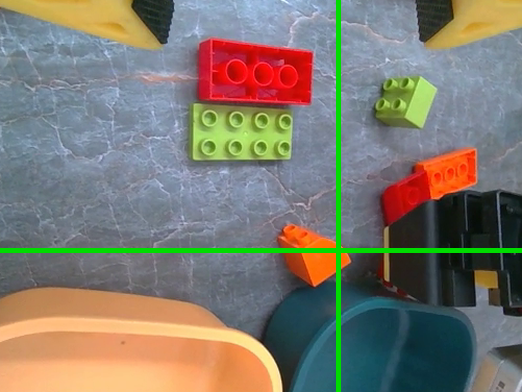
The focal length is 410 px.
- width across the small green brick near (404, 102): 38 mm
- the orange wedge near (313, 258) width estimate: 44 mm
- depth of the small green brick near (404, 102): 278 mm
